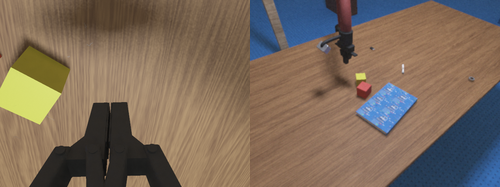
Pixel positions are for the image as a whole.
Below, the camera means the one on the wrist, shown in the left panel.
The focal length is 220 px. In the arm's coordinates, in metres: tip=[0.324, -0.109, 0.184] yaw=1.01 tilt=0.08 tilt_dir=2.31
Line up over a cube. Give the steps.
Cube: pixel (33, 85)
Spot straight below the gripper: (113, 51)
Error right in the picture ≈ -0.065 m
Error up in the picture ≈ -0.009 m
Picture right, in the arm's axes = (cos(yaw), sin(yaw)) = (cos(1.01), sin(1.01)) = (0.532, 0.847)
Picture up, in the arm's axes = (-sin(yaw), cos(yaw)) = (-0.847, 0.532)
Move = error right · picture right + error up · picture up = -0.065 · (0.532, 0.847) + (-0.009) · (-0.847, 0.532) = (-0.027, -0.060) m
Goal = tip + move = (0.324, -0.109) + (-0.027, -0.060) = (0.297, -0.169) m
Length of the move = √((-0.027)² + (-0.060)²) = 0.066 m
Lined up before the move (within 0.02 m)? 0.066 ≥ 0.02, so no
